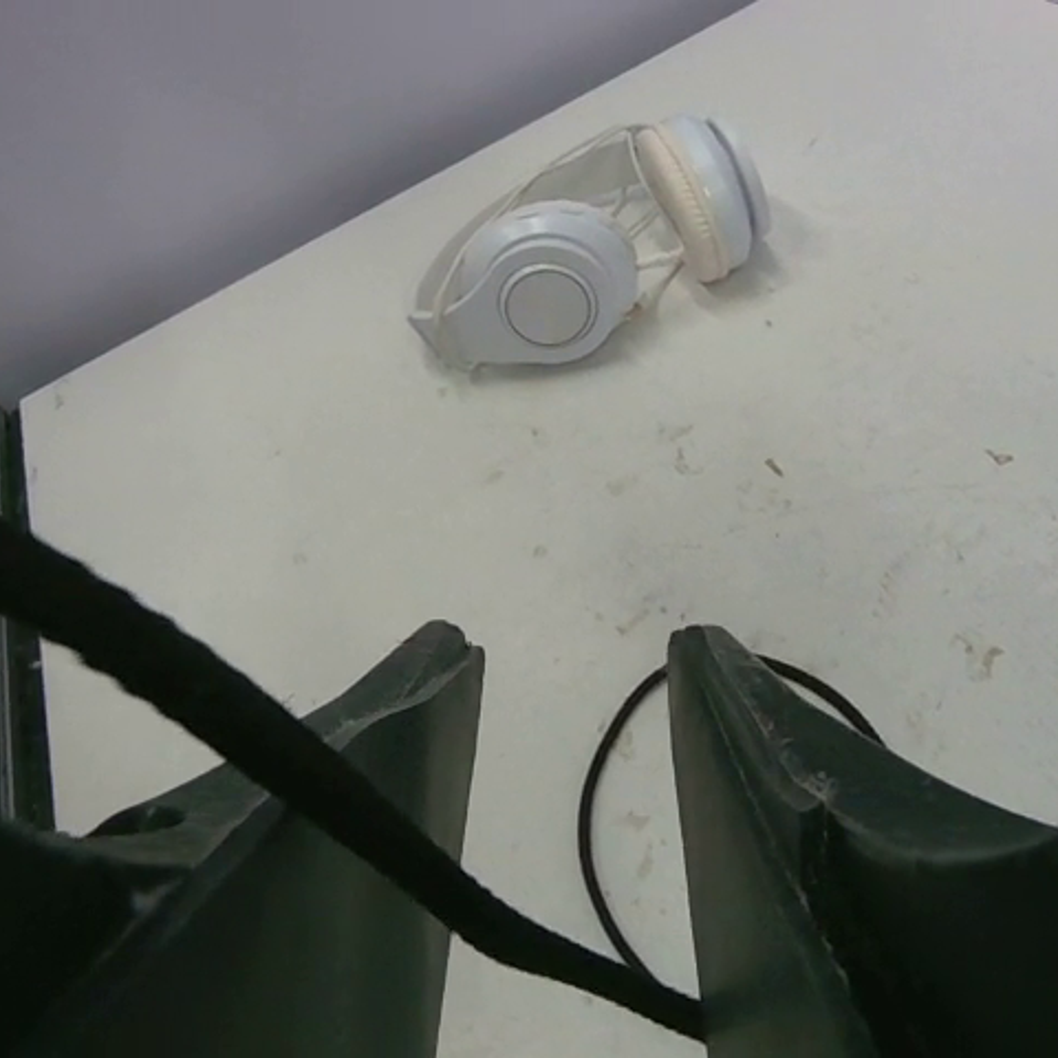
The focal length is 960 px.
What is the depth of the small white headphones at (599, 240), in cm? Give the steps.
True span ≈ 18.7 cm
Endpoints: (425, 339), (747, 157)
Span in the image = √((747 − 425)² + (339 − 157)²) = 370 px
Distance = focal length × true span ÷ span in the image = 960 × 18.7 ÷ 370 = 48.5 cm
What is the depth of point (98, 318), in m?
0.679
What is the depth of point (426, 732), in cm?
10.5
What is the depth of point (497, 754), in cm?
37.1
